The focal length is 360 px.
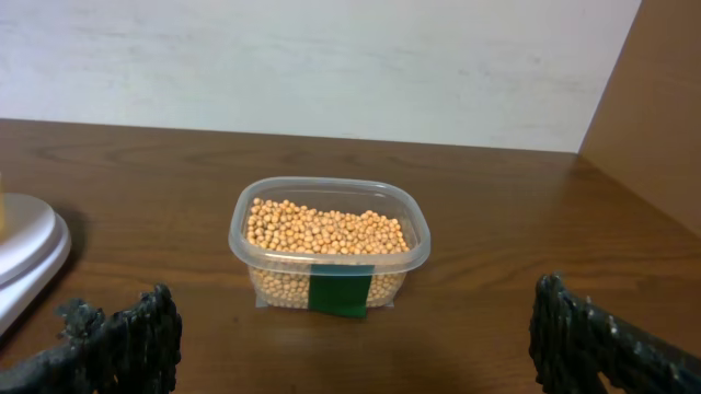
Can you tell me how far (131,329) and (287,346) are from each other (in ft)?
0.69

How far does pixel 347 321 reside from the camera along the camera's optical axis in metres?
0.30

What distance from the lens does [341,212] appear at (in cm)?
35.1

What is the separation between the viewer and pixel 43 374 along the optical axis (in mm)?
61

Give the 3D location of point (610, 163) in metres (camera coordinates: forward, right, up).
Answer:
(0.617, 0.462, 0.056)

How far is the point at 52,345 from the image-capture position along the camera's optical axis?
252 mm

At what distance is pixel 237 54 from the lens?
0.54m

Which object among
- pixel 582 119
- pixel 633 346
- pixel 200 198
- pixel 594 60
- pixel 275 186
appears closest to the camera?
pixel 633 346

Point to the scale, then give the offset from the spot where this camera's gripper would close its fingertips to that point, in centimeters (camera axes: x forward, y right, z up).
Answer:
[26,246], offset (18.5, -25.4, -0.6)

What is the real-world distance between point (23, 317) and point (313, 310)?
22.0 cm

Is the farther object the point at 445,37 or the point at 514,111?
the point at 514,111

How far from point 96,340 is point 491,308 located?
32.1 cm

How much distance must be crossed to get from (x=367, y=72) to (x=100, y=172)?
1.332 ft

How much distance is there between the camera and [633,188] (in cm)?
57.5

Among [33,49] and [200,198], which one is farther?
[33,49]

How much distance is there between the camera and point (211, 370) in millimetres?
248

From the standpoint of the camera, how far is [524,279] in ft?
1.19

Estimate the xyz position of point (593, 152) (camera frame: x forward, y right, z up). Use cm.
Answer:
(65.5, 45.7, 7.9)
